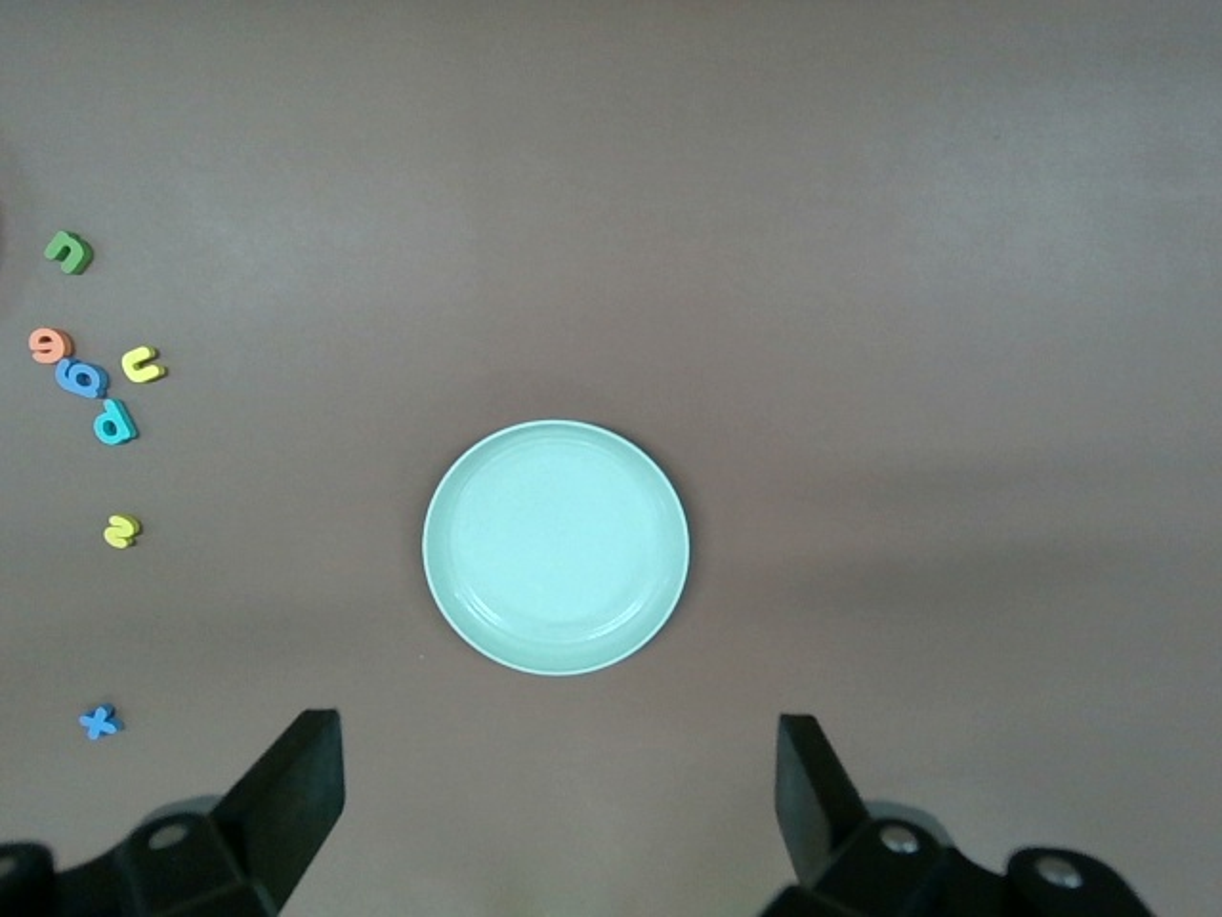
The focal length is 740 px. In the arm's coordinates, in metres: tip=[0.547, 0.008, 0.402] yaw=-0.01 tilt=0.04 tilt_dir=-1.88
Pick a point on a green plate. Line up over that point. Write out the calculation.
Green plate: pixel (556, 551)
Spot straight below the gripper: (602, 459)
Error right in the picture ≈ -0.037 m
Error up in the picture ≈ -0.072 m
Picture right, in the arm's axes = (cos(yaw), sin(yaw)) = (cos(-0.01), sin(-0.01)) = (1.000, -0.010)
Picture up, in the arm's axes = (-sin(yaw), cos(yaw)) = (0.010, 1.000)
Move = error right · picture right + error up · picture up = -0.037 · (1.000, -0.010) + (-0.072) · (0.010, 1.000) = (-0.038, -0.072) m
Target = tip + move = (0.547, 0.008) + (-0.038, -0.072) = (0.509, -0.064) m
Distance to move = √((-0.038)² + (-0.072)²) = 0.081 m
Lined up before the move (within 0.02 m)? 0.081 ≥ 0.02, so no
